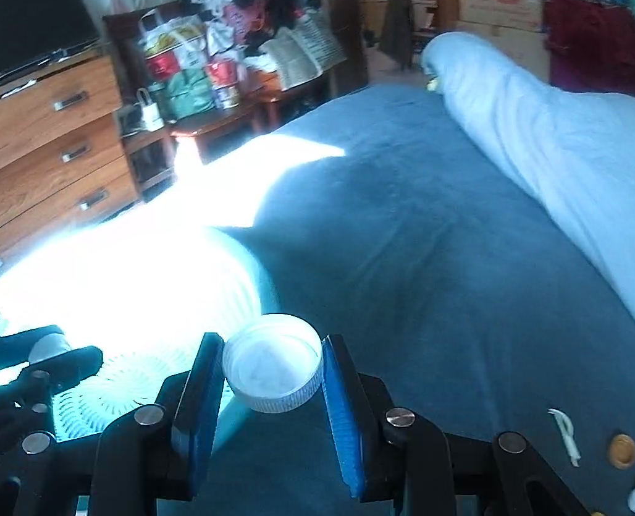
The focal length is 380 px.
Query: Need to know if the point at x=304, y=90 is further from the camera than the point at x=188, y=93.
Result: yes
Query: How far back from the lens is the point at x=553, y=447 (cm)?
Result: 29.4 centimetres
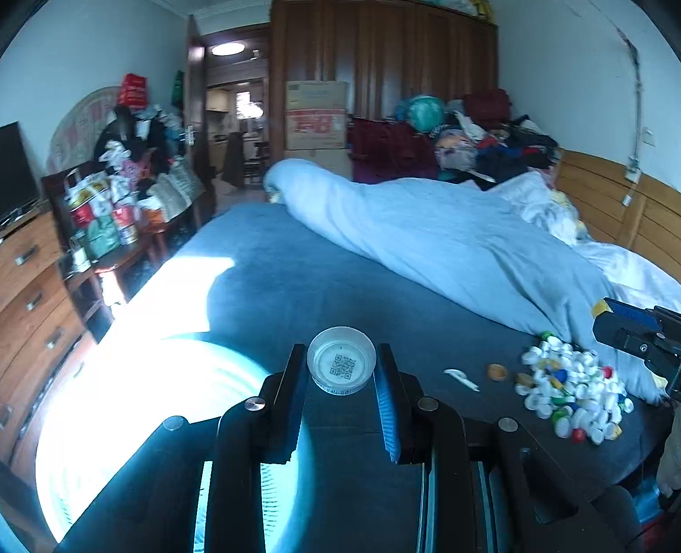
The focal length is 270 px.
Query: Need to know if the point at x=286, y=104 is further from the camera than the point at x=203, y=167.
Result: no
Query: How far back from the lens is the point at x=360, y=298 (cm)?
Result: 63.7 centimetres
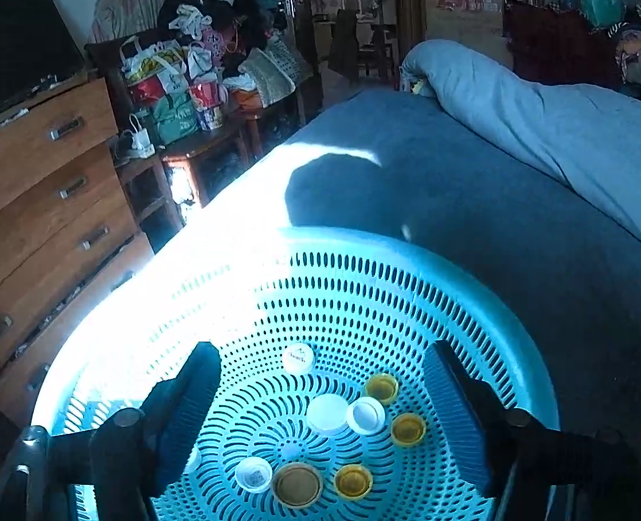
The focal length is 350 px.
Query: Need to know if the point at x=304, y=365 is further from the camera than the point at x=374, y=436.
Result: yes
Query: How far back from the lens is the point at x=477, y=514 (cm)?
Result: 17.1 centimetres
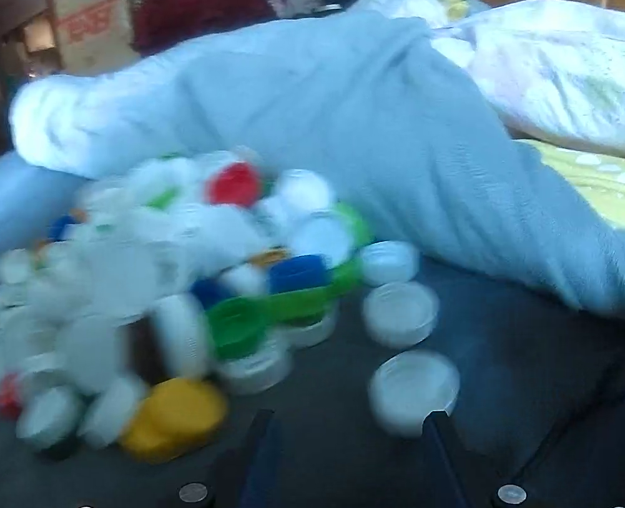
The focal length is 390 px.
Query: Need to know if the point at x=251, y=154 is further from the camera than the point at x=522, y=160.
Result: yes
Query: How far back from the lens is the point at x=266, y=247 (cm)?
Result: 20.4 centimetres
